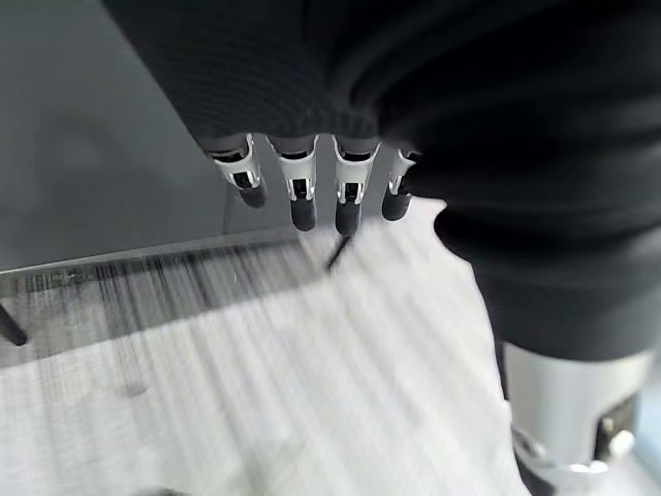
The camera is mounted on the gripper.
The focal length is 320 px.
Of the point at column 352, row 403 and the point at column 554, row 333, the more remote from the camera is the point at column 352, row 403.
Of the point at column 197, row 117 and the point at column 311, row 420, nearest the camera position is the point at column 197, row 117.
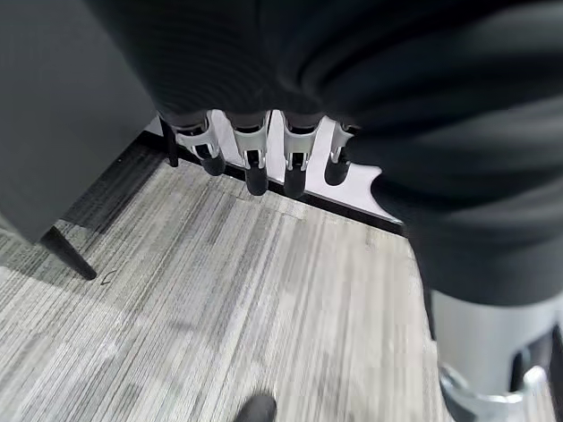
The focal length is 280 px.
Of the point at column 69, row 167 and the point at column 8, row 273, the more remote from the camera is the point at column 8, row 273.
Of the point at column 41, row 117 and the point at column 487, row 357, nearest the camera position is the point at column 487, row 357.
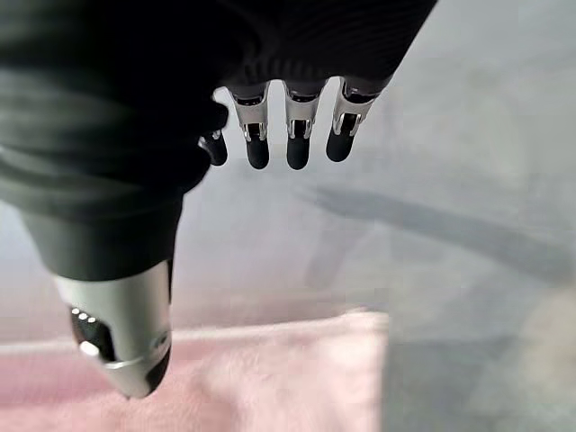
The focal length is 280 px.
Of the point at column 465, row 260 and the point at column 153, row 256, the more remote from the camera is the point at column 465, row 260.
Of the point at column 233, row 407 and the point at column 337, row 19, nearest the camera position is the point at column 337, row 19.
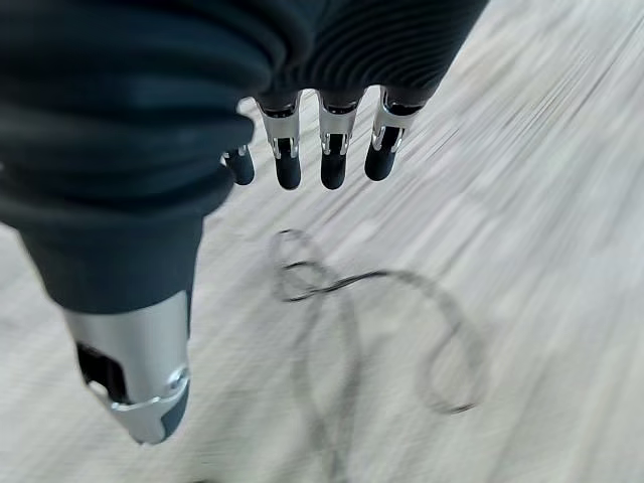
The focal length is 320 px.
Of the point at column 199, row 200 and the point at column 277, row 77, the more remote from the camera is the point at column 277, row 77.
